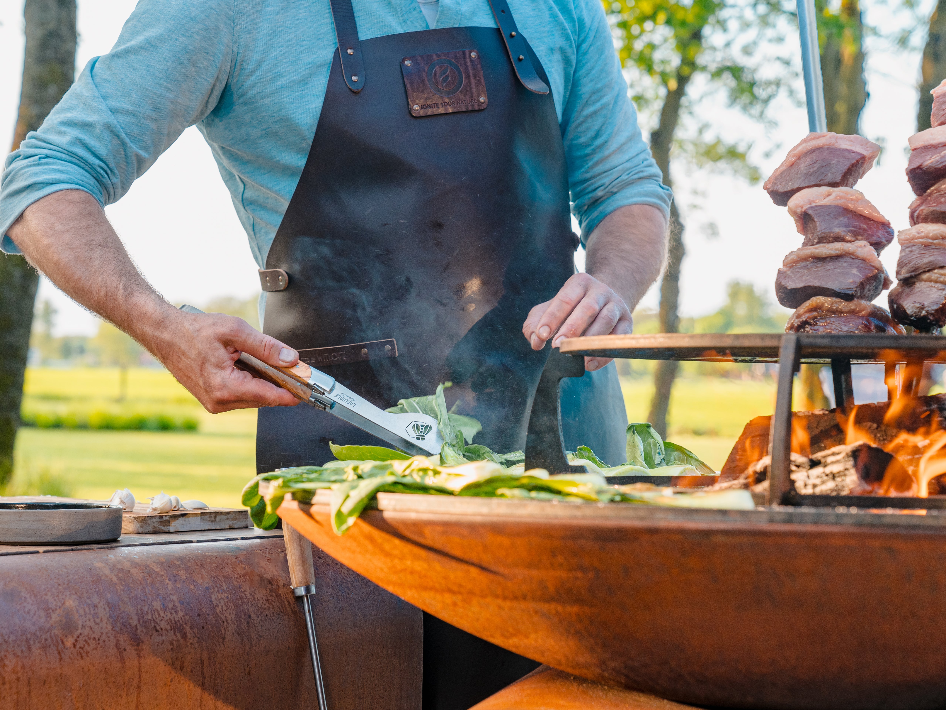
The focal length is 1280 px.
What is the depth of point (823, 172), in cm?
124.0
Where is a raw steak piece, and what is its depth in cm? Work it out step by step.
Location: (821, 164)
Opposite edges: (764, 185), (876, 145)
Apparent span = √((876 - 764)² + (185 - 145)²) = 119 px
True span ≈ 11.6 cm
Depth = focal length × true span / apparent span = 1280 × 11.6 / 119 = 124.8 cm
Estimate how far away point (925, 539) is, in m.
0.877
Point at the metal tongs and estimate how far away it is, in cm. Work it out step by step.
Location: (347, 405)
Opposite edges: (181, 309), (440, 447)
Apparent span = √((440 - 181)² + (447 - 309)²) = 293 px
True span ≈ 30.9 cm
Depth = focal length × true span / apparent span = 1280 × 30.9 / 293 = 135.0 cm
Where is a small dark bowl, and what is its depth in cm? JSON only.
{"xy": [38, 523], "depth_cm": 130.5}
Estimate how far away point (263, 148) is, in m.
1.699
